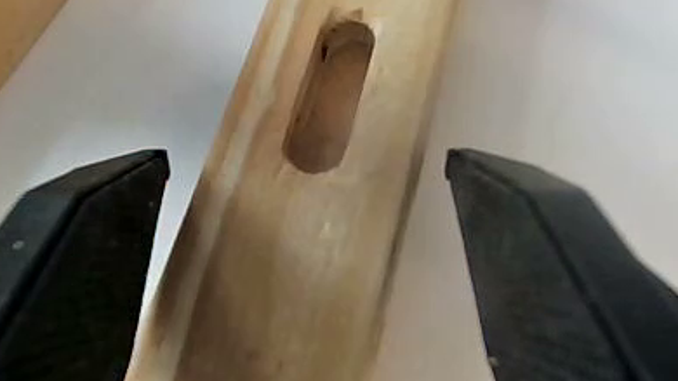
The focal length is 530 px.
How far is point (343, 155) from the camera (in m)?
0.104
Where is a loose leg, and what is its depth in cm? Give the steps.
Pixel: (331, 96)
Endpoints: (233, 98), (421, 148)
Size in the image = √((421 − 233)² + (148 − 98)²) = 195 px
True size ≈ 3.7 cm
Depth = focal length × true size / size in the image = 530 × 3.7 / 195 = 10.1 cm
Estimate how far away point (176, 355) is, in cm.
8.6
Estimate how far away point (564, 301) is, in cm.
6.1
